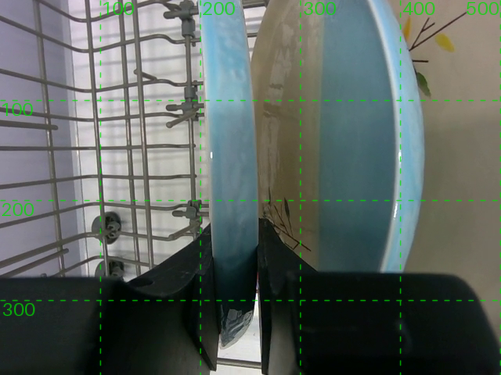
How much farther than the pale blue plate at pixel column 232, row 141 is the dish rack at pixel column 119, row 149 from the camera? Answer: Approximately 22.2 centimeters
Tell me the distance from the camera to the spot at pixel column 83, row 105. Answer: Approximately 31.7 centimeters
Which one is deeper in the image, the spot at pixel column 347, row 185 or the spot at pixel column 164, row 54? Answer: The spot at pixel column 164, row 54
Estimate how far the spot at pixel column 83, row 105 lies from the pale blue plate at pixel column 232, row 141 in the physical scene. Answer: Approximately 29.4 centimeters
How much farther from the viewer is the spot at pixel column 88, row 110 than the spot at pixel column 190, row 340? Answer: Approximately 25.1 centimeters
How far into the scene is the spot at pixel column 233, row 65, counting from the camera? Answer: Approximately 8.9 centimeters
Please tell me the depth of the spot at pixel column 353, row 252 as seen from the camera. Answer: Approximately 11.2 centimeters
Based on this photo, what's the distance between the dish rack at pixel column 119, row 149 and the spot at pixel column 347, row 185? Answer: Approximately 26.4 centimeters
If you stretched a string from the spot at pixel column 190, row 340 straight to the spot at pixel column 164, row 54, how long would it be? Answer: Approximately 29.6 centimeters
